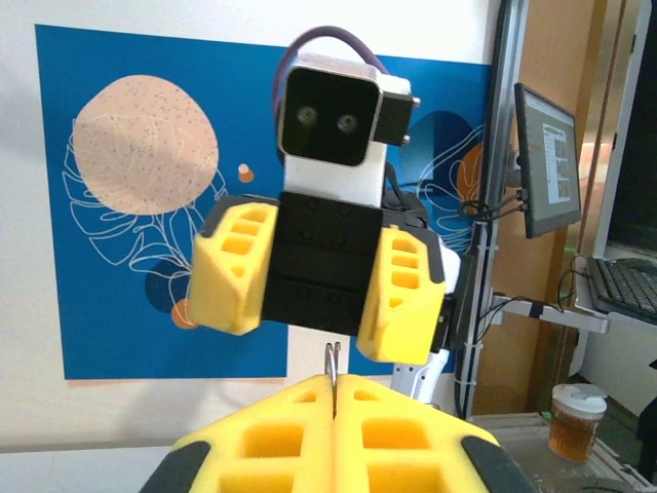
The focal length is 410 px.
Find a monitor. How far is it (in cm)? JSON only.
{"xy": [546, 127], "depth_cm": 67.1}
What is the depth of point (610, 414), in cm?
227.3
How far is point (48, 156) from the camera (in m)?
0.671
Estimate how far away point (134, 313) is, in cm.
74.8
